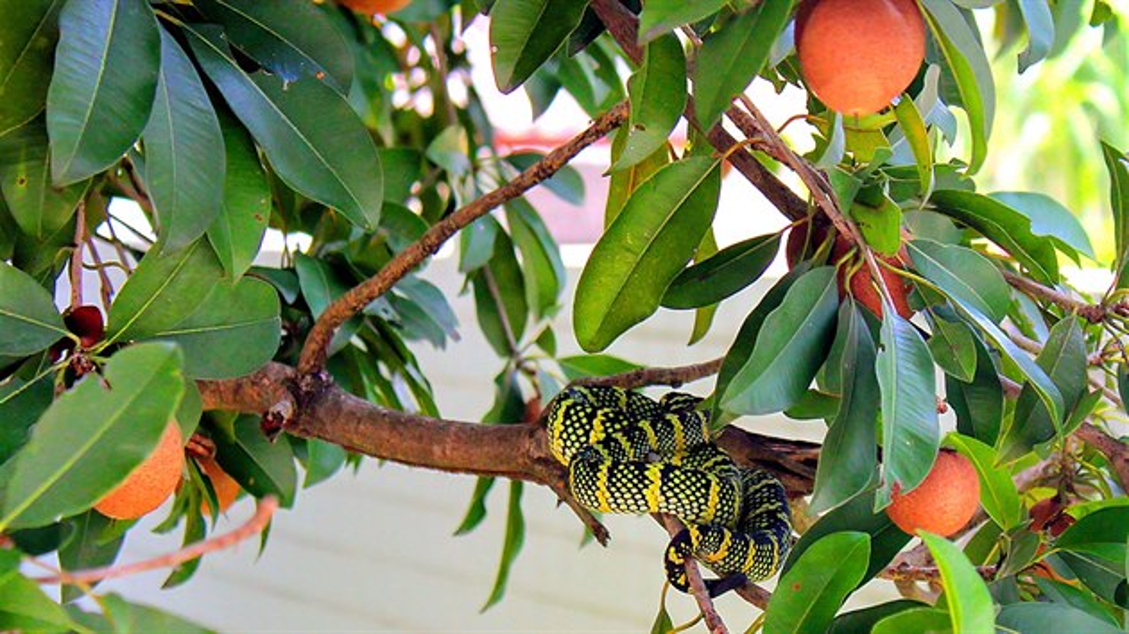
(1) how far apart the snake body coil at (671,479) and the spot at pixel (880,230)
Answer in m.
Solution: 0.38 m.
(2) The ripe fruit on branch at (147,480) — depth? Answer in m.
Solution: 1.13 m.
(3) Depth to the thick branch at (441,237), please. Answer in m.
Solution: 1.37 m.
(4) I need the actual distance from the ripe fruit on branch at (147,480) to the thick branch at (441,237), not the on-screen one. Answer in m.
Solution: 0.32 m.
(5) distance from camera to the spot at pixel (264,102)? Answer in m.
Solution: 1.23 m.
